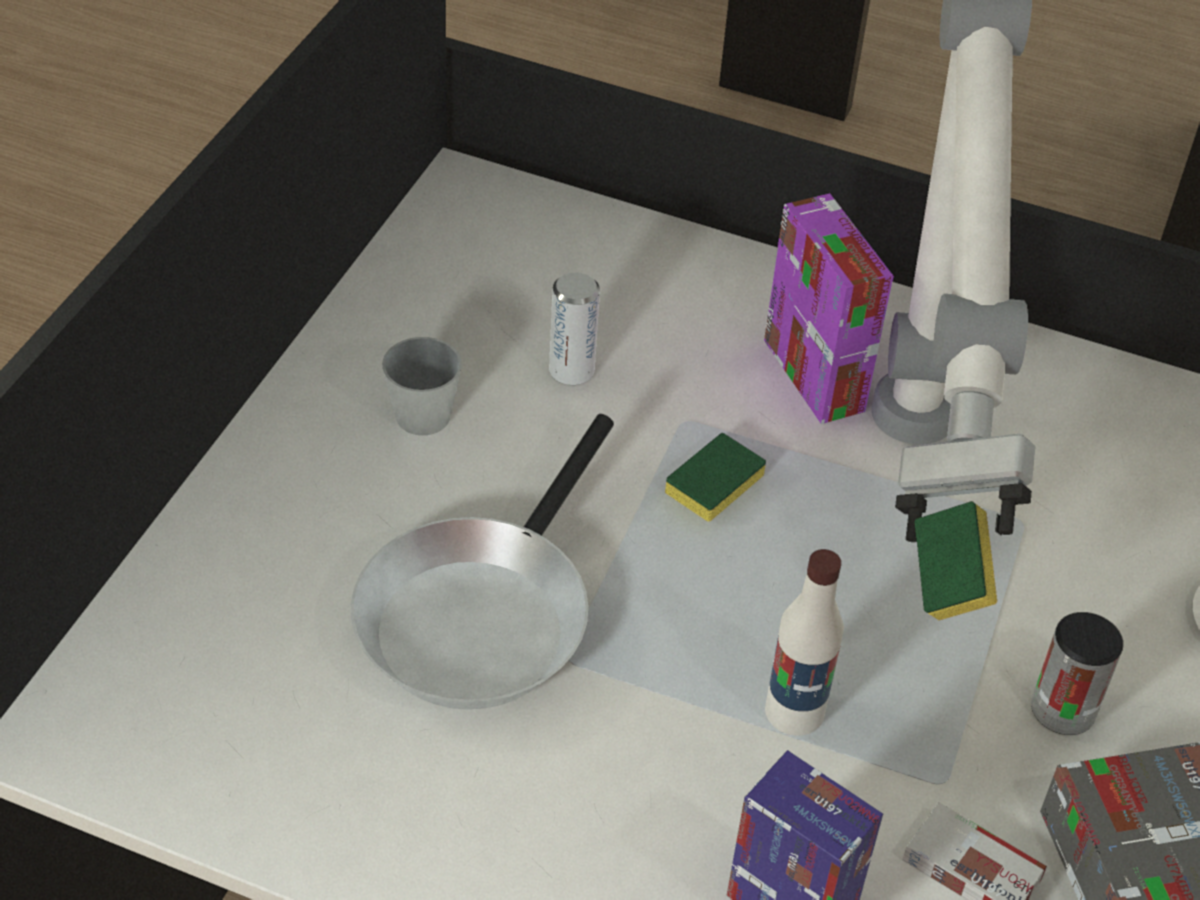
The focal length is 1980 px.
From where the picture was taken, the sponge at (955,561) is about 6 feet away.
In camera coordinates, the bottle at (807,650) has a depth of 6 feet.
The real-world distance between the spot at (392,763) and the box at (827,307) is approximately 2 feet.
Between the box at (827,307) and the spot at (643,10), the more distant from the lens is the spot at (643,10).
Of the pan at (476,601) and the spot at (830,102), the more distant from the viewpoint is the spot at (830,102).
